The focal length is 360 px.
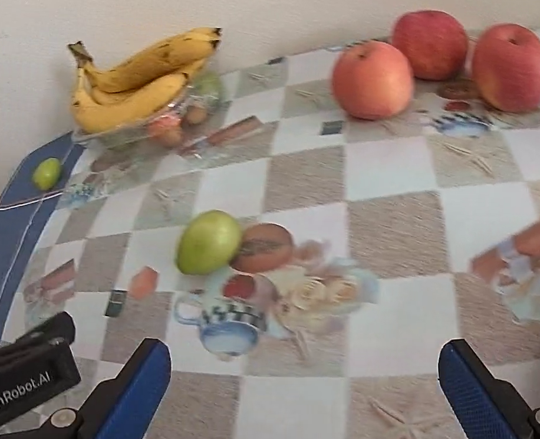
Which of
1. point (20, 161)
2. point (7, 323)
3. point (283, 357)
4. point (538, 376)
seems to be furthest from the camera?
point (20, 161)

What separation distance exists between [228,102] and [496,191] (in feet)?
1.04

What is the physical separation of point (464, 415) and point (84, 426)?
10.0cm

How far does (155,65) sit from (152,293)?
9.68 inches

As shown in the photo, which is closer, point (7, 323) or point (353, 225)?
point (353, 225)

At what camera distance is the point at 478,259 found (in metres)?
0.20

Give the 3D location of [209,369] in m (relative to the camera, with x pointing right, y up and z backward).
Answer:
(-0.042, -0.100, -0.227)

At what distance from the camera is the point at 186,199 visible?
0.33 metres

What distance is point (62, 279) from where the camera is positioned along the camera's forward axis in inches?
13.27

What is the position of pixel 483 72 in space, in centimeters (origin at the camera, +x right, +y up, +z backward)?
(17.7, 13.0, -25.1)

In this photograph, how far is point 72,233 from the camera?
0.38m

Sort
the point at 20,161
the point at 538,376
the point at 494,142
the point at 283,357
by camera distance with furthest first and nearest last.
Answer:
1. the point at 20,161
2. the point at 494,142
3. the point at 283,357
4. the point at 538,376

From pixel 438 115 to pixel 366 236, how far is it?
14.1 centimetres

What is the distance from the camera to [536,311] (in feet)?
0.55

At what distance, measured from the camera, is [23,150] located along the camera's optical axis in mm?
633

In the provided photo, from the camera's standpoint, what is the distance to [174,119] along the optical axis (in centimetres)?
36.1

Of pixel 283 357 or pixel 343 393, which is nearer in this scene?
pixel 343 393

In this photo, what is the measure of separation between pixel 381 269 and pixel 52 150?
61.8cm

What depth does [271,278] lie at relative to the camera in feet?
0.83

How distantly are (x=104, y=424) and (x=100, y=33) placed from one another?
52.4cm

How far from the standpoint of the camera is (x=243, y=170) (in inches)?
12.79

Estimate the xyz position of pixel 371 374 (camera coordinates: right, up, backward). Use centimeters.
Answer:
(5.8, -8.9, -18.9)

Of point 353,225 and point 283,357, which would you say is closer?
point 283,357
